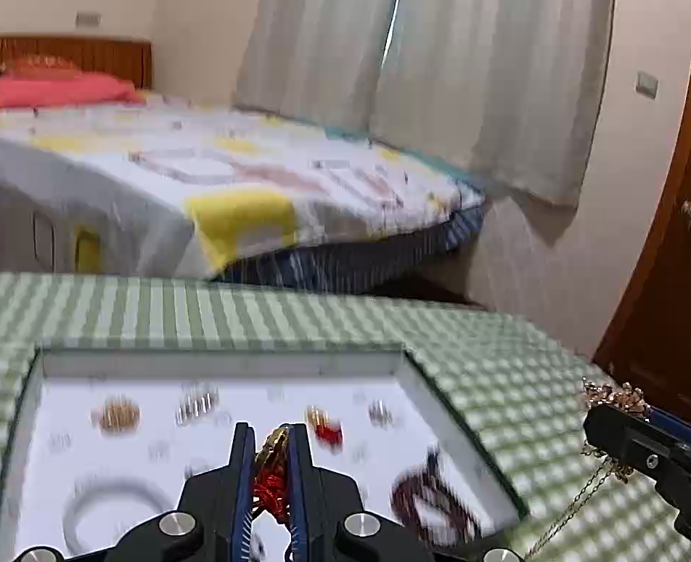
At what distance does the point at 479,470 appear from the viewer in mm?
314

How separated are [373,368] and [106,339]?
26.4 centimetres

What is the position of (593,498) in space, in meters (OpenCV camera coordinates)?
(0.242, 0.191, 0.338)

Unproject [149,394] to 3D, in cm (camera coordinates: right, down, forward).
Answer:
(-15.3, 8.8, 31.9)

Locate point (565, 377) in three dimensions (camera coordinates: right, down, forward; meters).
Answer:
(0.300, 0.120, 0.543)

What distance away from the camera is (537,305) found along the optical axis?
68.91 inches

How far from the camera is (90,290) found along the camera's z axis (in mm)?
474

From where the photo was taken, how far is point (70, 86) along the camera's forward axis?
1.68 m

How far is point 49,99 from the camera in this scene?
154.6 cm

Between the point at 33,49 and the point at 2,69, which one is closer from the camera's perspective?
the point at 2,69

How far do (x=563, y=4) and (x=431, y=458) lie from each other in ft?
5.80

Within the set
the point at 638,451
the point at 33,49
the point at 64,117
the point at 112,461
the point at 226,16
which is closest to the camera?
the point at 638,451

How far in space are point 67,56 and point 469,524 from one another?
2.78 metres

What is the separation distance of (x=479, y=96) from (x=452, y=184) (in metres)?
0.37

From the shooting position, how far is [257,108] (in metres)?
2.12

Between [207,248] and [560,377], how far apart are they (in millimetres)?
497

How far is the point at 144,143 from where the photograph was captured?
901 mm

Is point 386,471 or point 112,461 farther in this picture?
point 386,471

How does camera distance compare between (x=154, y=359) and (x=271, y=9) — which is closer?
(x=154, y=359)

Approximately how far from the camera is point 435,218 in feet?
4.47

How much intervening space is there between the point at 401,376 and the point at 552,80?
5.021 ft

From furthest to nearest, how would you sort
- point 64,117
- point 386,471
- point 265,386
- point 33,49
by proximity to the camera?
point 33,49 → point 64,117 → point 265,386 → point 386,471

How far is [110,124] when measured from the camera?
3.764 ft
